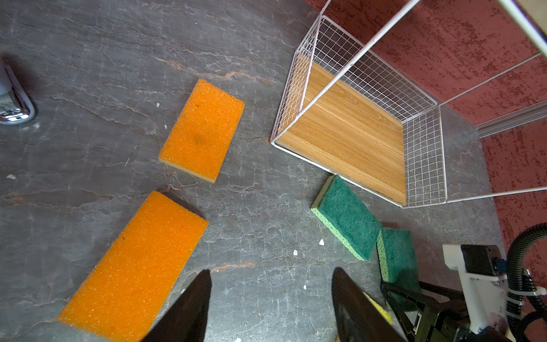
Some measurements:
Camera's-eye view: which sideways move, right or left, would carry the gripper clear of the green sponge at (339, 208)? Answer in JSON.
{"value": "left"}
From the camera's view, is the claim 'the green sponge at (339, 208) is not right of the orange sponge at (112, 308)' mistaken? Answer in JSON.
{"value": "yes"}
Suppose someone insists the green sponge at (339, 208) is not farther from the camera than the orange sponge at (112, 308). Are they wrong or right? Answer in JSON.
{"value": "wrong"}
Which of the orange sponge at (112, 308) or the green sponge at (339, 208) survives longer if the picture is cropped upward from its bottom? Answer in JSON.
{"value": "the green sponge"}
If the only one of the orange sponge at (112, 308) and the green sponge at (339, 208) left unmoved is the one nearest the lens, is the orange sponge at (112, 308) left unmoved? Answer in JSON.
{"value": "yes"}
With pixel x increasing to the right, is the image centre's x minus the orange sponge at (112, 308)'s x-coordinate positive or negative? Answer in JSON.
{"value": "positive"}
